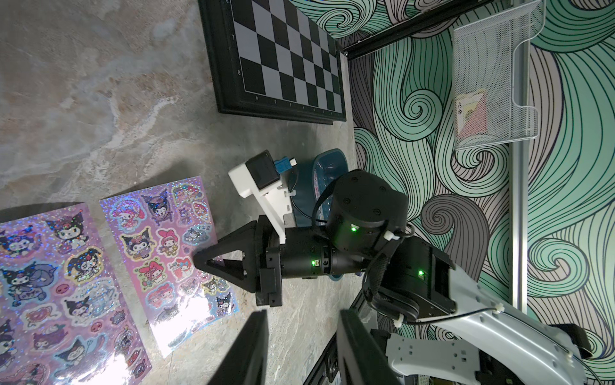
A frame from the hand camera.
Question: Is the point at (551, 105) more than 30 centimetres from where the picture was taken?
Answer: Yes

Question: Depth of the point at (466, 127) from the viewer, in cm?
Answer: Depth: 55.8 centimetres.

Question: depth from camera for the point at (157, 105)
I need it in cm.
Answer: 23.7 centimetres, roughly.

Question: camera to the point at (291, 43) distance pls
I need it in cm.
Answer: Close to 37.5 centimetres.

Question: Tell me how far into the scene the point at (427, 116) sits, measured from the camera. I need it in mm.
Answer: The depth is 660 millimetres.

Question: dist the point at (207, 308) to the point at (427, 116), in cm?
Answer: I'd say 72.9 centimetres.

